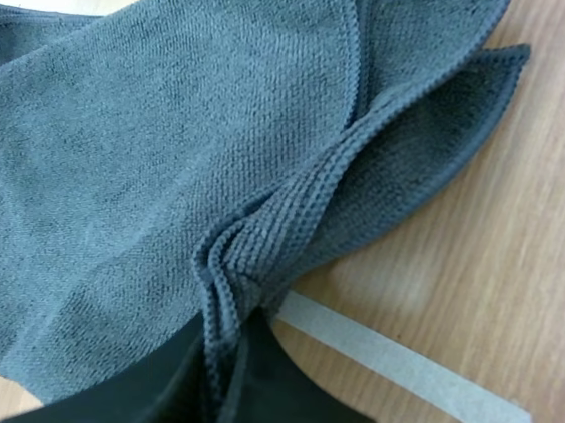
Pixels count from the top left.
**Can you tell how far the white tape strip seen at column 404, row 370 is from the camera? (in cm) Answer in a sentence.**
Relative to the camera, the white tape strip seen at column 404, row 370 sits at a depth of 12.4 cm.

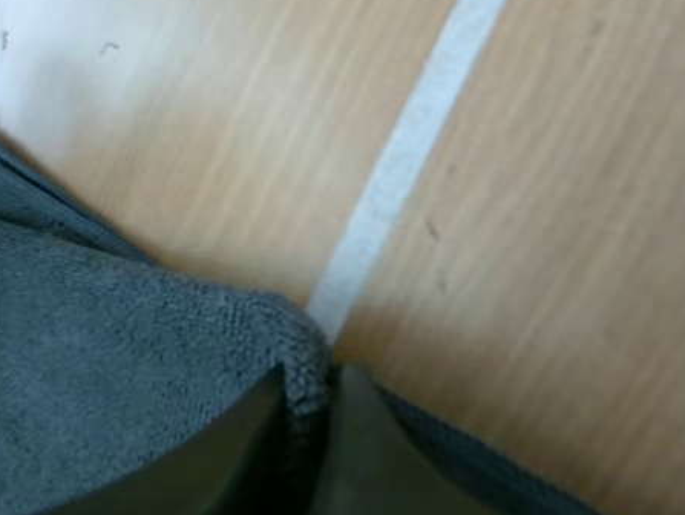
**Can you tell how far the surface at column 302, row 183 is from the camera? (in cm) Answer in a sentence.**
Relative to the camera, the surface at column 302, row 183 sits at a depth of 15.9 cm.

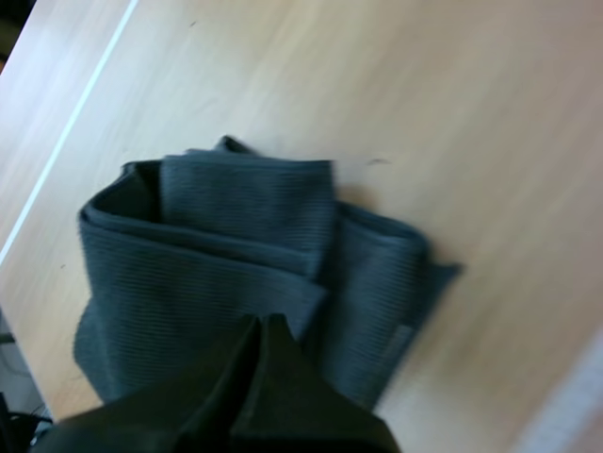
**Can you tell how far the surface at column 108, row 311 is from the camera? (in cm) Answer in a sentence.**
Relative to the camera, the surface at column 108, row 311 sits at a depth of 18.0 cm.

